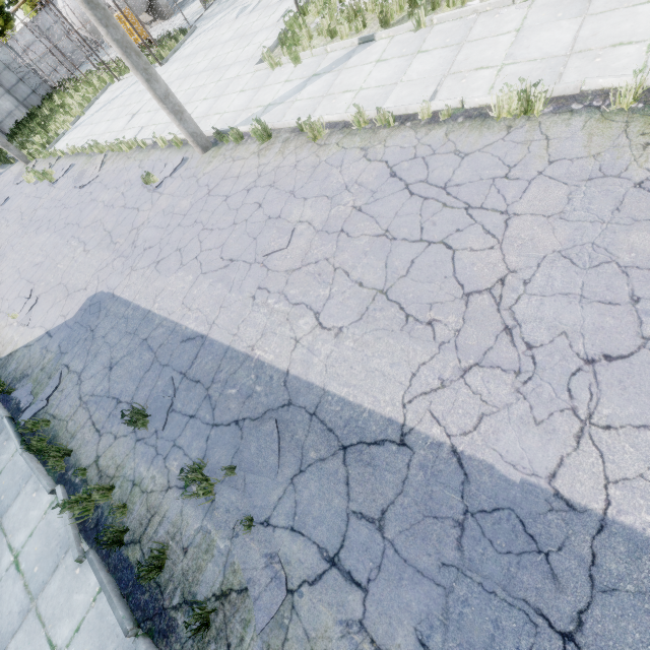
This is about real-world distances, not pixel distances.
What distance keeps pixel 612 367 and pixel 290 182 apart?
618cm

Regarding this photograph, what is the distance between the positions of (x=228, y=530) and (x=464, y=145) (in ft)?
21.6

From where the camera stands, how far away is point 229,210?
291 inches

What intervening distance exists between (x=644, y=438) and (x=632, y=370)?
625 millimetres

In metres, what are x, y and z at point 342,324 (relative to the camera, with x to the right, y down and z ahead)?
(0.26, -0.01, 4.67)

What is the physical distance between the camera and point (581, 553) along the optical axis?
2662 millimetres

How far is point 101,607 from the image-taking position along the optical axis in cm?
418

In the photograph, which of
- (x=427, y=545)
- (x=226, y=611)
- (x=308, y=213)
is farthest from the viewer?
(x=308, y=213)

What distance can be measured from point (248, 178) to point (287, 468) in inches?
259

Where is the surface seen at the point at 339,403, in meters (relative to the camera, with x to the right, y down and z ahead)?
(0.19, 1.00, 4.13)

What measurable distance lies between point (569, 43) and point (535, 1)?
185cm

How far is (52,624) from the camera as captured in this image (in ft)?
14.3

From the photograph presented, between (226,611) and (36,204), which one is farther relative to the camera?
(36,204)

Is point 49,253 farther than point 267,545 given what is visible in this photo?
Yes

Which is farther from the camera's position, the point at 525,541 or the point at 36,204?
the point at 36,204

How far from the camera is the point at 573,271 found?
12.2ft

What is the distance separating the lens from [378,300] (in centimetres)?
462

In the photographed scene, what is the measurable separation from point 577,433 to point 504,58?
651 cm

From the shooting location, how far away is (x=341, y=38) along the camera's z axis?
9039 mm

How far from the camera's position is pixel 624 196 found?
387cm

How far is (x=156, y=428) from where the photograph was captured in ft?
17.0

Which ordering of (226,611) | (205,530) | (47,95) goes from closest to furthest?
(226,611) < (205,530) < (47,95)

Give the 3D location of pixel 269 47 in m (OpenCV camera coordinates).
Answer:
(-1.85, -9.29, 10.88)
